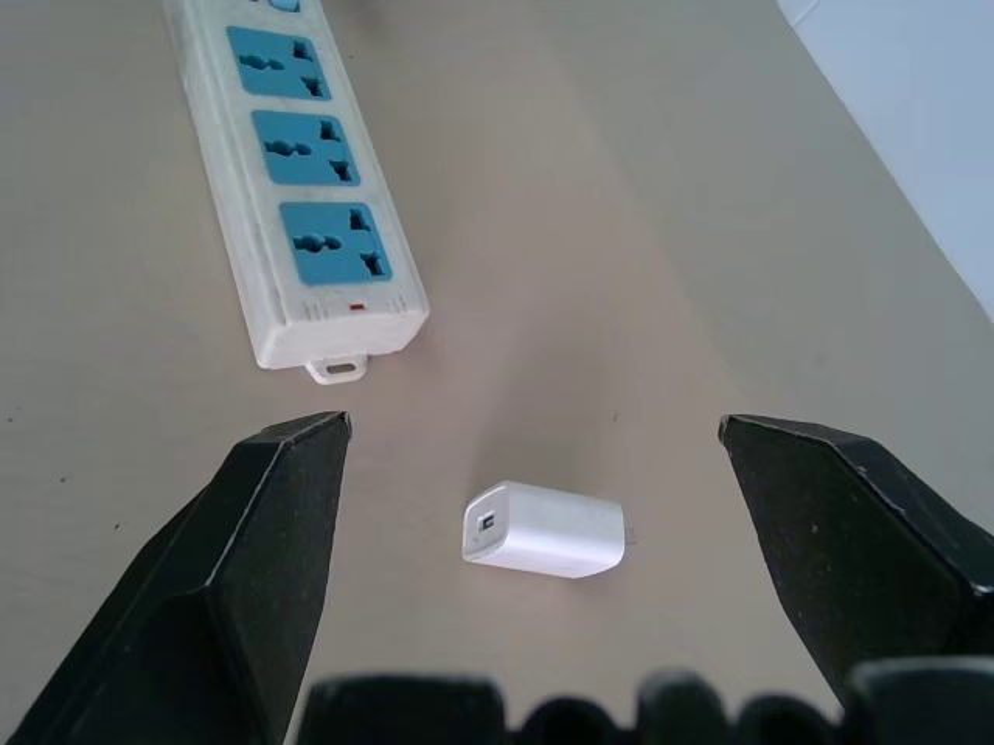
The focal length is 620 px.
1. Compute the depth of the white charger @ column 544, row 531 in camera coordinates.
0.207 metres.
